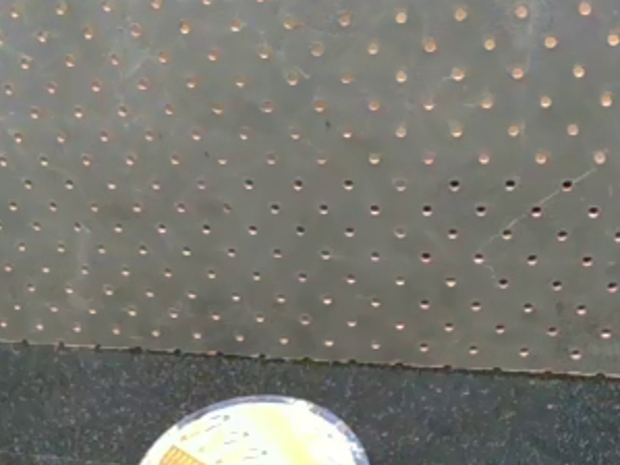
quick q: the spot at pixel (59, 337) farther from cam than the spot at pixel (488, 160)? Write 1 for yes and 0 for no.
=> 1
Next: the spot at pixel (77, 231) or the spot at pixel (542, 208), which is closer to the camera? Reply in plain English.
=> Closer: the spot at pixel (542, 208)
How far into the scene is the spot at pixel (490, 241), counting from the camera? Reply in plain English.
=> 34.3 cm from the camera.
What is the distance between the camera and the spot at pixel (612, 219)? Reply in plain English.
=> Depth: 32.8 cm.
